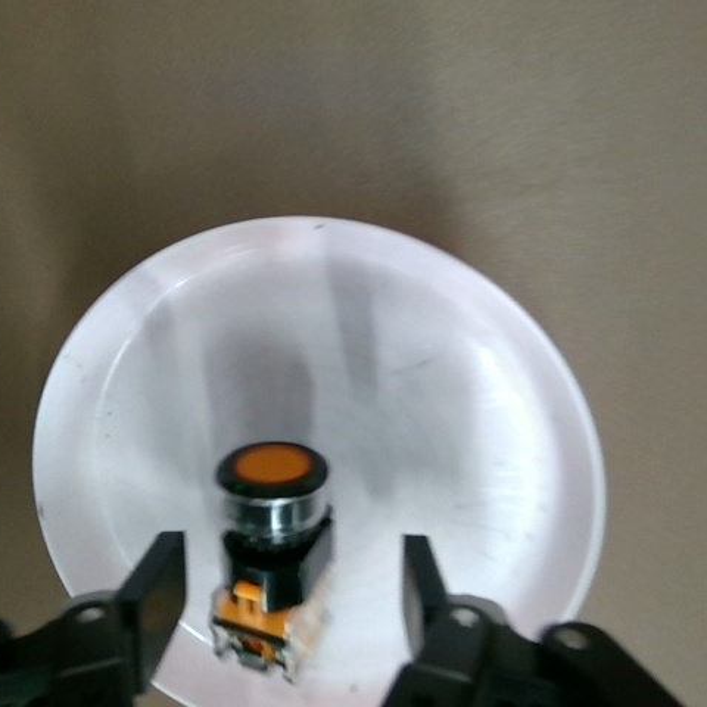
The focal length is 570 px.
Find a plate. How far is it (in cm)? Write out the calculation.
Location: (339, 338)
Edges: (58, 569), (556, 351)
Apparent span = sqrt((556 - 58)**2 + (569 - 351)**2) = 544 px
Actual span ~ 18.3 cm
Depth = focal length * actual span / apparent span = 570 * 18.3 / 544 = 19.2 cm
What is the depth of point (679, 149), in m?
0.167
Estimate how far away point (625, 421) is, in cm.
18.8
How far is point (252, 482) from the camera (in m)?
0.170
